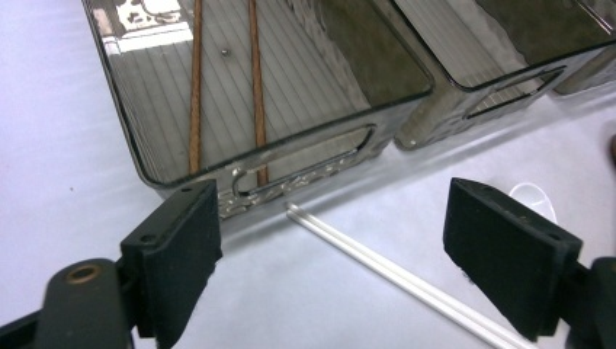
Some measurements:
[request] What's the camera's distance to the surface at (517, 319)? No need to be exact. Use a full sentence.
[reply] Seen from the camera, the surface at (517, 319) lies at a depth of 7 cm.
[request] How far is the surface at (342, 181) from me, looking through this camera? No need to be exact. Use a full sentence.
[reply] In camera coordinates, the surface at (342, 181) has a depth of 23 cm.
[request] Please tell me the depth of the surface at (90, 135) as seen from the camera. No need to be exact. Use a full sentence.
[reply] The z-distance from the camera to the surface at (90, 135) is 21 cm.
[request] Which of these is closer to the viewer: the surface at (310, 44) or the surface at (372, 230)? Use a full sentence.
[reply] Of the surface at (372, 230) and the surface at (310, 44), the one nearer the lens is the surface at (372, 230).
